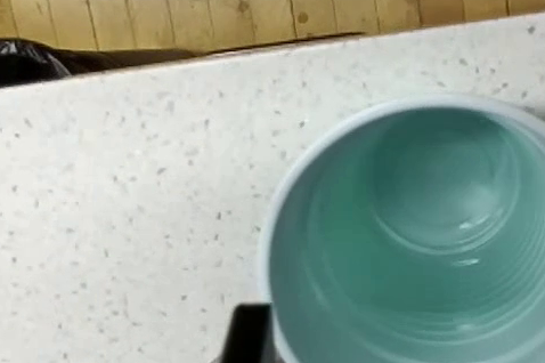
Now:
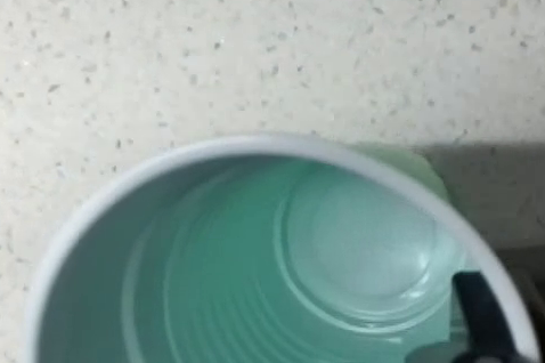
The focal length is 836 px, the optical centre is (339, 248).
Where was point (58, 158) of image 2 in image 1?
[166, 230]
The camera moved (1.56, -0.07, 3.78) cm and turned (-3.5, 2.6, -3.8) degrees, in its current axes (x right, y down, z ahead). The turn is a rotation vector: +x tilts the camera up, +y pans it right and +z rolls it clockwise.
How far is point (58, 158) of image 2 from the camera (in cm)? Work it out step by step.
Same point in image 1: (166, 230)
Lens distortion: small
Corrected for the turn = (166, 230) rotated by (3.5, -2.6, 3.8) degrees = (129, 165)
Disparity in x = 129 - 58 = 71 px
Pixels from centre = 129 - 339 = -210 px
Depth = (focal length * move right - pixels from centre * move ahead) / disparity = (836 * 1.56 - (-210) * 3.78) / 71 = (1304.16 - (-793.8)) / 71 = 2097.96 / 71 = 29.5 cm
